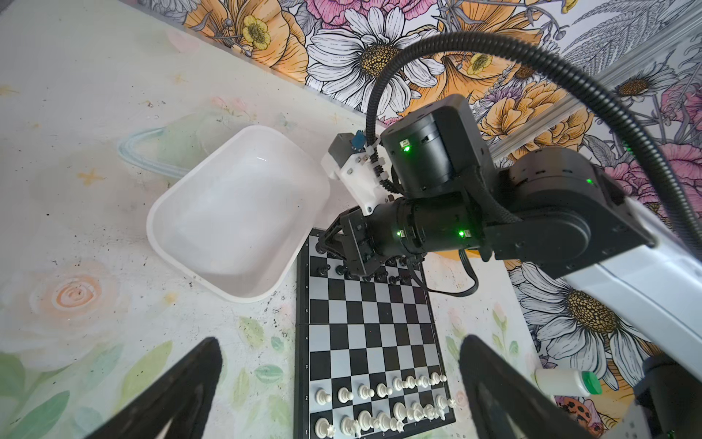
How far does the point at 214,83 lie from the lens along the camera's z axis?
46.8cm

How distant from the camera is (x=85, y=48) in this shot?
0.371 metres

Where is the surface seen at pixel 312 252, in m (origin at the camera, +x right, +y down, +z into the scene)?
(-0.049, 0.063, 0.402)

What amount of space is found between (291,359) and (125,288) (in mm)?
213

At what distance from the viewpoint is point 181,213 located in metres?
0.333

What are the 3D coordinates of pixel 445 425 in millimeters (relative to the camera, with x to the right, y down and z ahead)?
(169, 325, 401)

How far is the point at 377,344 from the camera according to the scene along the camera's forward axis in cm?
39.4

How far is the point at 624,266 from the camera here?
16.0cm

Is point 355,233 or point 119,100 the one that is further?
point 119,100

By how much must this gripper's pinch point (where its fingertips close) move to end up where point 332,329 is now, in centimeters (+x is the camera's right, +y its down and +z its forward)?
(-1.4, 11.2, 27.1)

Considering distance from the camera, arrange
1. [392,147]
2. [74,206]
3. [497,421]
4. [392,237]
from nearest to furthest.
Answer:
[497,421]
[392,147]
[392,237]
[74,206]

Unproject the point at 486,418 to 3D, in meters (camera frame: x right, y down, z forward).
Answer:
(0.048, 0.065, 0.082)

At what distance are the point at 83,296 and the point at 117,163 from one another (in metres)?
0.160

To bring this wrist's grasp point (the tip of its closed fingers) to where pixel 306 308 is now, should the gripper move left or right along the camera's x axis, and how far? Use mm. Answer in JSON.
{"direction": "left", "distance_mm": 51}

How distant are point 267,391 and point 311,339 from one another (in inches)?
2.98

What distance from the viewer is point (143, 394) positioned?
6.7 cm

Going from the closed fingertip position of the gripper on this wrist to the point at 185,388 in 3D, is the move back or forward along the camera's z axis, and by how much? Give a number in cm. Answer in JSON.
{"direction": "back", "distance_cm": 2.2}

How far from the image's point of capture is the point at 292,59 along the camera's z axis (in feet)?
1.936

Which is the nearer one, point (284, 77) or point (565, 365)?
point (284, 77)

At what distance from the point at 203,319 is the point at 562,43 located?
93.2cm

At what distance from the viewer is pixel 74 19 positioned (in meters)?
0.381

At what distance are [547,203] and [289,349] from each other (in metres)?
0.328

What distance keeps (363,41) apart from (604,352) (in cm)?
90.7

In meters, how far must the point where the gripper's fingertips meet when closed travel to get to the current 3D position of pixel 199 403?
0.048

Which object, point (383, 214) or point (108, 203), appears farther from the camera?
point (108, 203)

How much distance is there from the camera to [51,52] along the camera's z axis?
13.47 inches

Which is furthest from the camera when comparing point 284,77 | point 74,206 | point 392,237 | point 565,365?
point 565,365
